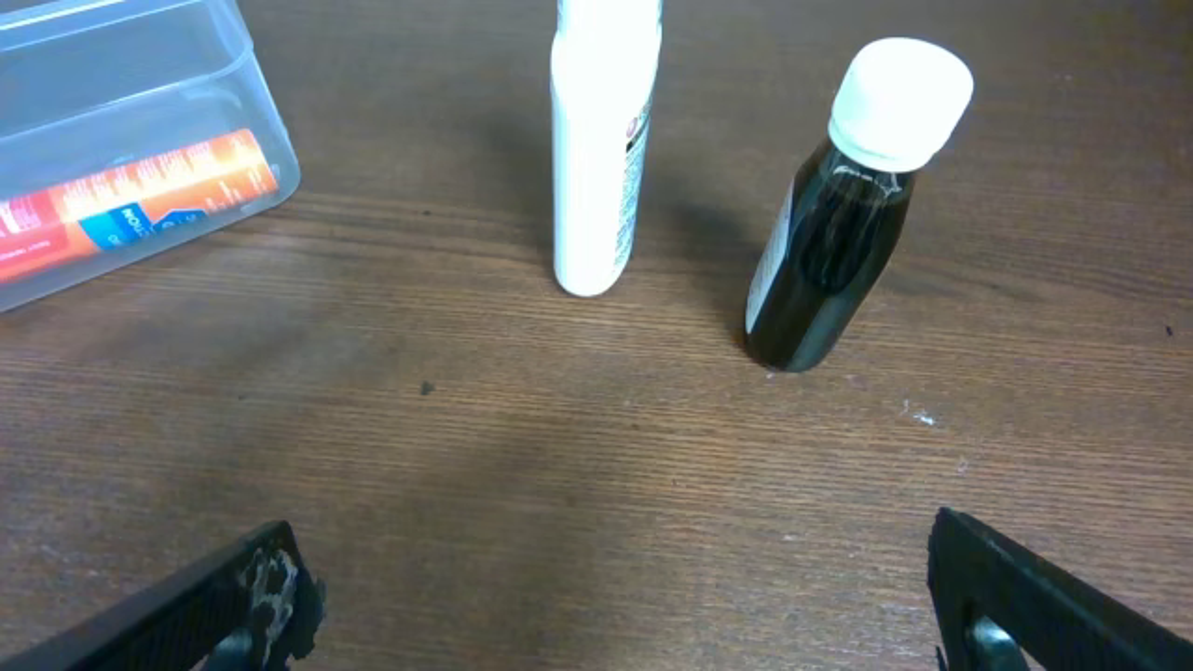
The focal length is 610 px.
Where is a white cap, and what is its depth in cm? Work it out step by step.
Location: (905, 94)
Endpoints: (868, 167), (929, 43)
Size in pixels = sqrt((929 - 868)^2 + (167 - 43)^2) = 138 px
Physical size: about 3.5 cm
Depth = focal length * physical size / size in pixels = 610 * 3.5 / 138 = 15.5 cm
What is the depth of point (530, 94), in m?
0.326
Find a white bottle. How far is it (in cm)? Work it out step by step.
Location: (586, 148)
Endpoints: (554, 148), (644, 148)
Size in pixels = 644 - 554 = 90 px
Physical size: about 2.8 cm
Depth = focal length * physical size / size in pixels = 610 * 2.8 / 90 = 19.0 cm
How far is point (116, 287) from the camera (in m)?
0.246
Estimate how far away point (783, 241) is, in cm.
19.2
